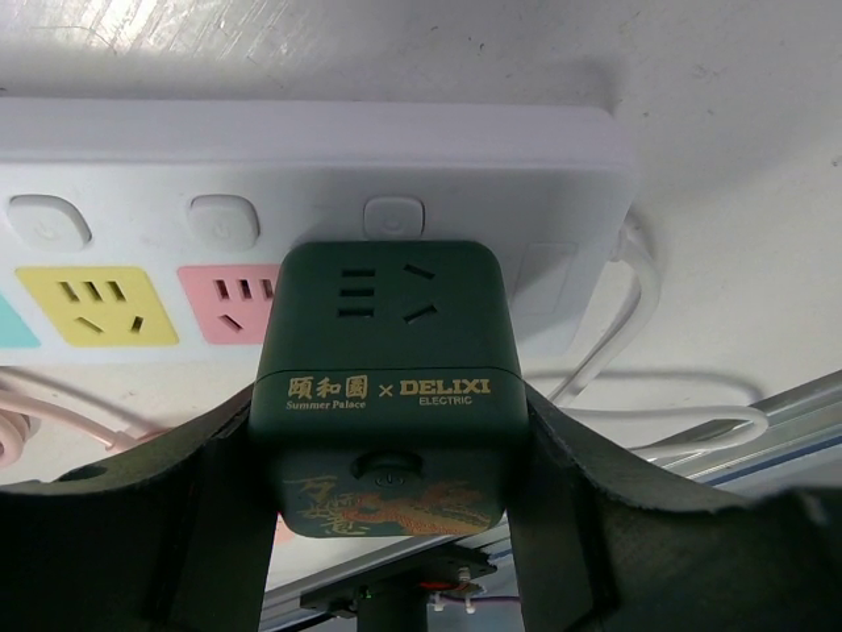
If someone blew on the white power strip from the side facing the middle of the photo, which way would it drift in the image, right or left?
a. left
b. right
a
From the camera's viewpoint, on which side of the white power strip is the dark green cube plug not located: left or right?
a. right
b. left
b
